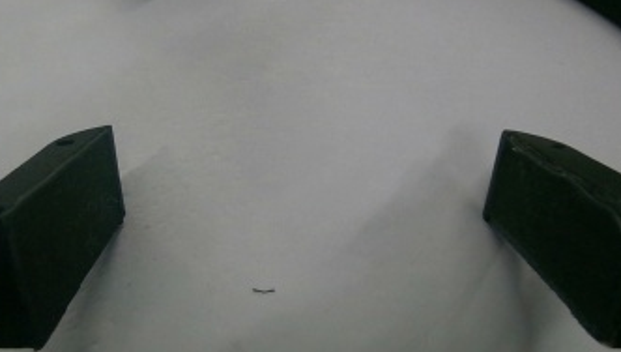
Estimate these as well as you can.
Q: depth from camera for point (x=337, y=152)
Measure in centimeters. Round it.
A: 11
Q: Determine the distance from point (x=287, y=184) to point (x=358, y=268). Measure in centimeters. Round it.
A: 3
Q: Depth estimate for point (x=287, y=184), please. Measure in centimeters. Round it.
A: 10
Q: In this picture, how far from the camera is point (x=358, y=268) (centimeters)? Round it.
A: 10
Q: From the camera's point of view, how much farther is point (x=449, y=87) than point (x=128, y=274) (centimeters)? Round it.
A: 3
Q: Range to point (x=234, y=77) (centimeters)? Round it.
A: 11
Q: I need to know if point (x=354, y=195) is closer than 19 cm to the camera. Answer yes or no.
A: yes
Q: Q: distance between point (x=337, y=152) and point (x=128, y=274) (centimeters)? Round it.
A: 6
